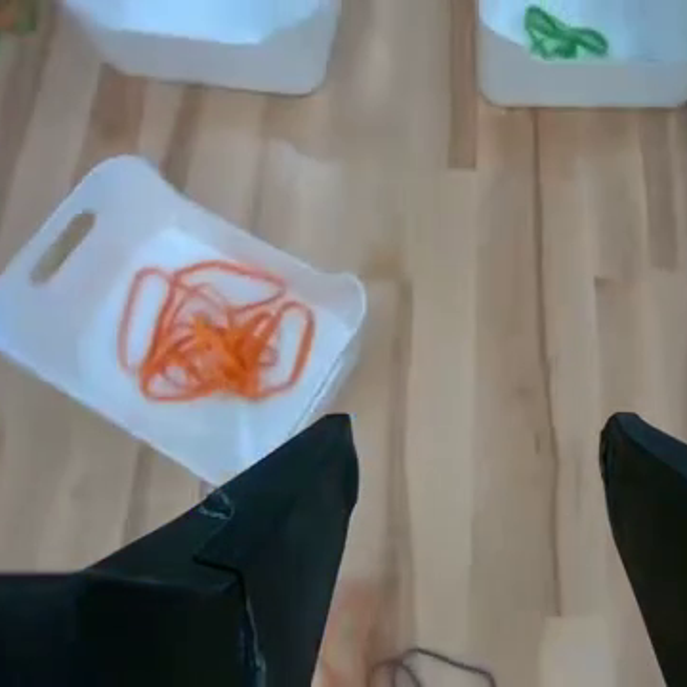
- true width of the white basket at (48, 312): 20 centimetres
